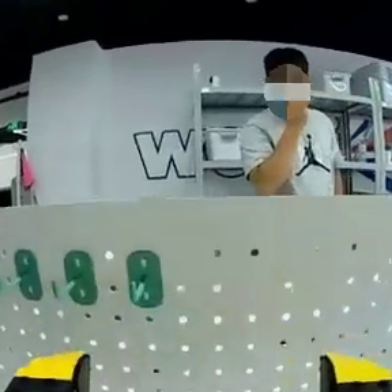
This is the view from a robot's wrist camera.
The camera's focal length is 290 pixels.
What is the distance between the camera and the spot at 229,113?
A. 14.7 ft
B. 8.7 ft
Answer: B. 8.7 ft
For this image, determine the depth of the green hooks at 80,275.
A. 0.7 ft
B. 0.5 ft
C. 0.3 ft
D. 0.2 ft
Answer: A. 0.7 ft
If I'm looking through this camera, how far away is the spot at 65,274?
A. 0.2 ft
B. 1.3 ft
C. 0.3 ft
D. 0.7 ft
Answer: D. 0.7 ft
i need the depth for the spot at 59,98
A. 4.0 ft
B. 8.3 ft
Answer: B. 8.3 ft
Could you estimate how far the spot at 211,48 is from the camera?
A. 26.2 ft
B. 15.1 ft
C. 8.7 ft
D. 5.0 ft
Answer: C. 8.7 ft
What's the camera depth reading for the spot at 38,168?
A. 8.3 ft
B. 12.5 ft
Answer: A. 8.3 ft
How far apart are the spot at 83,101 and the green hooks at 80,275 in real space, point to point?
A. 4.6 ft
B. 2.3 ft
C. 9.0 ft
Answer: C. 9.0 ft
